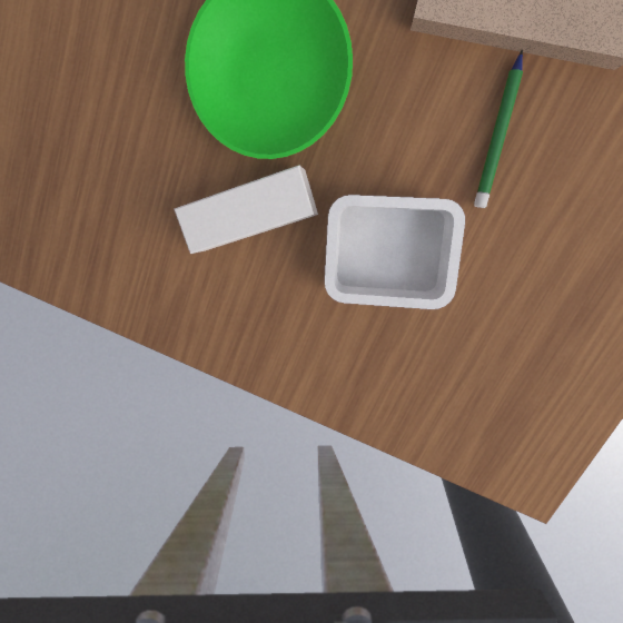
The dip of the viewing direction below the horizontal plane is 75°.
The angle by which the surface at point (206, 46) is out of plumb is 44°.
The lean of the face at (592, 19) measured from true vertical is 90°.
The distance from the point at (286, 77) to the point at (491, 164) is 161 mm.
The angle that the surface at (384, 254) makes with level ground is 0°.
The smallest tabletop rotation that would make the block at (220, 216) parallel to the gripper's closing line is 16°.
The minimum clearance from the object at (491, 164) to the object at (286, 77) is 106 mm.
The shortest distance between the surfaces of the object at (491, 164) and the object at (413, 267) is 16 mm.
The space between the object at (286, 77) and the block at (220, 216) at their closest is 9 mm.
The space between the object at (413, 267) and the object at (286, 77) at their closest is 42 mm.
